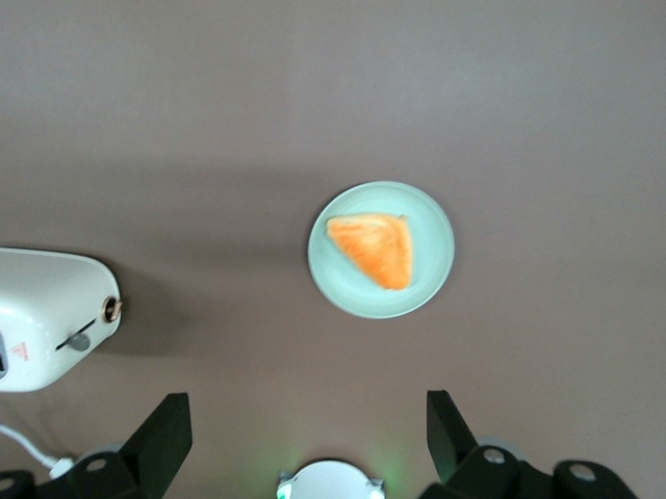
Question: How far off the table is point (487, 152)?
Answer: approximately 0.0 inches

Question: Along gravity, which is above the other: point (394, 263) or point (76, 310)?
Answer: point (76, 310)

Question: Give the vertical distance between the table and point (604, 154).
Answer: approximately 0.0 inches

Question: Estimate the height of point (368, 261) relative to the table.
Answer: approximately 1.3 inches

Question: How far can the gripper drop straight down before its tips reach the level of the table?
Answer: approximately 16.9 inches

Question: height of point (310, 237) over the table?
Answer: approximately 0.6 inches

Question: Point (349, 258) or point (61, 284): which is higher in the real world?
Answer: point (61, 284)

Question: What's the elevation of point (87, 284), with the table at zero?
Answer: approximately 2.5 inches

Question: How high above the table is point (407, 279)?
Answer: approximately 0.8 inches

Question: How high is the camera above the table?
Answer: approximately 22.1 inches

